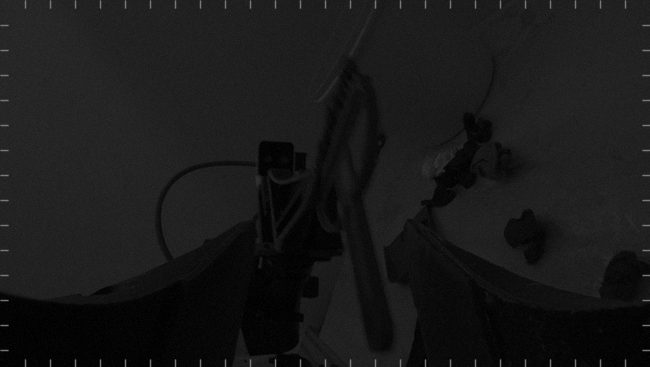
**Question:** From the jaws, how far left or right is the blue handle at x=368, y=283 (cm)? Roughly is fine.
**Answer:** Right by 2 cm

